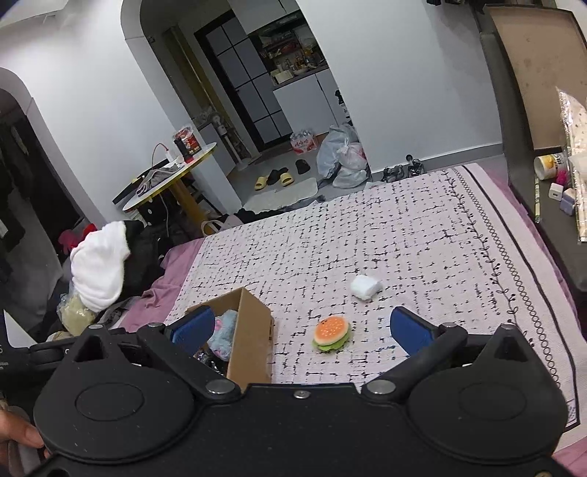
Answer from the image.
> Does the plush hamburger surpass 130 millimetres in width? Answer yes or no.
no
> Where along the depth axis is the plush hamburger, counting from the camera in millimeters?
400 millimetres
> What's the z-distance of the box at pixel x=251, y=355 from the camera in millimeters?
379 millimetres
